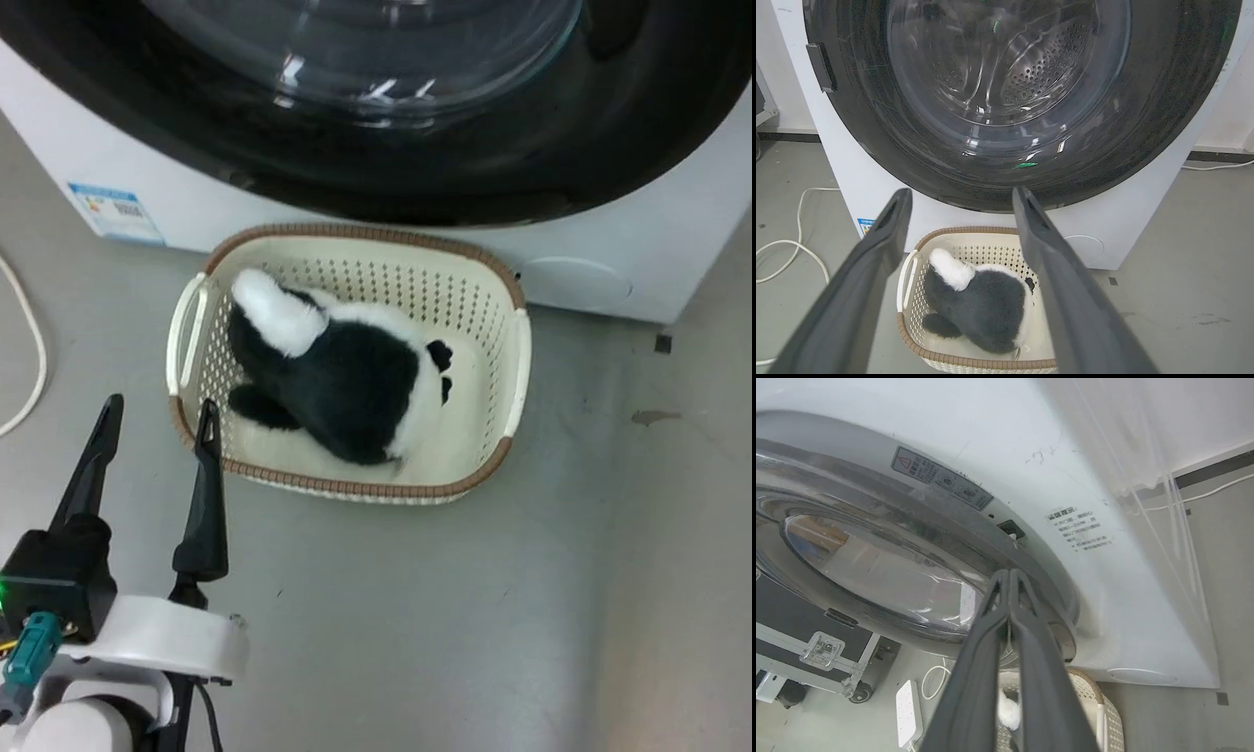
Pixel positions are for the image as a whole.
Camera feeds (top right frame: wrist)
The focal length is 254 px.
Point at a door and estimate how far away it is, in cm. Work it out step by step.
Location: (1157, 103)
Endpoints: (833, 106), (1200, 106)
Size in pixels = 1200 - 833 = 367 px
Real size ~ 47.5 cm
Distance from the camera = focal length * real size / size in pixels = 254 * 47.5 / 367 = 32.9 cm
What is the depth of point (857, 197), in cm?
51.7
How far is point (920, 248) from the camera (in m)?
0.489
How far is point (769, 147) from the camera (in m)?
1.129
